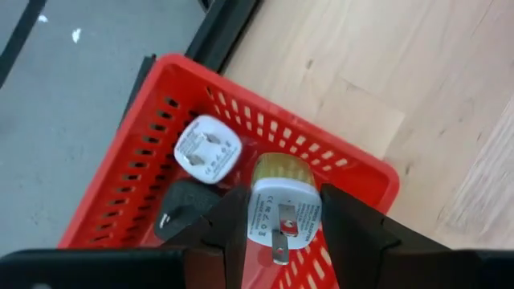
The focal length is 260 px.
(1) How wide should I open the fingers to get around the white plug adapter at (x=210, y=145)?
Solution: My estimate is 2.9 cm.
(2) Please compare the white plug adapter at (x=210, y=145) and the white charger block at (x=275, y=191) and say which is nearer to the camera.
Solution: The white charger block is in front.
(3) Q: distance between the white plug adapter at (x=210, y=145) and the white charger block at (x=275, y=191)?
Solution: About 4.3 cm.
